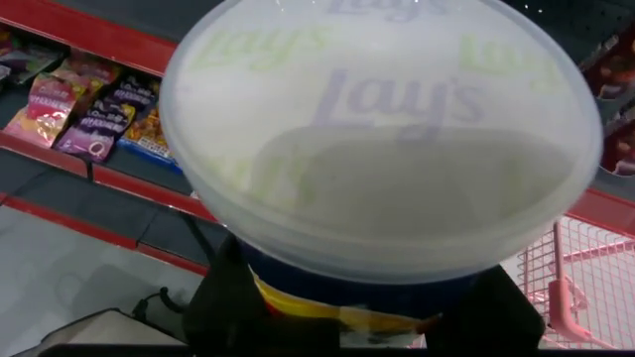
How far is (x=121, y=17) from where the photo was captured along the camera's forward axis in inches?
14.12

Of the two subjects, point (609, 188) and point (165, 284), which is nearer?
point (609, 188)

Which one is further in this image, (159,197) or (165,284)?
(165,284)

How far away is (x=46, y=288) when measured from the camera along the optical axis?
1.02 m

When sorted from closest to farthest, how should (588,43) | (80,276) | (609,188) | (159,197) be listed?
1. (609,188)
2. (588,43)
3. (159,197)
4. (80,276)

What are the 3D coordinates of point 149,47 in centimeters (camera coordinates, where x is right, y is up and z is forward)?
(-18.2, 14.5, 35.4)

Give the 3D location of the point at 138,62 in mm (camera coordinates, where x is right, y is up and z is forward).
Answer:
(-201, 133, 366)

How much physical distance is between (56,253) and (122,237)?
0.24 metres

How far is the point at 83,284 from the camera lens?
40.70 inches

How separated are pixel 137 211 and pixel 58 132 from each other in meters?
0.40

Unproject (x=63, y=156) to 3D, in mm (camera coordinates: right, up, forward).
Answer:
(-564, 55, 724)

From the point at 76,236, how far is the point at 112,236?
0.16m

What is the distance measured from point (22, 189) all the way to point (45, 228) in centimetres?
14.2

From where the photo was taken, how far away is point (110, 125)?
75.2 centimetres

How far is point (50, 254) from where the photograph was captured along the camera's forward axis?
1057 mm

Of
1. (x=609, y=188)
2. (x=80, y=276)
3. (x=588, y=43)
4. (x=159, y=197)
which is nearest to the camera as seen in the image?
(x=609, y=188)

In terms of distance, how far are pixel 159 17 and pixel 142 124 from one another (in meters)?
0.44

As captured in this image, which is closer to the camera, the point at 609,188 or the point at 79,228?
the point at 609,188

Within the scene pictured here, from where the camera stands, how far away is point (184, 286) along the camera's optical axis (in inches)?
42.27

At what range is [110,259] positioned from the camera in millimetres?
1072

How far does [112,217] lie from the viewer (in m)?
1.05

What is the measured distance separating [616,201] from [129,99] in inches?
36.25

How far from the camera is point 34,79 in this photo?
79.7cm
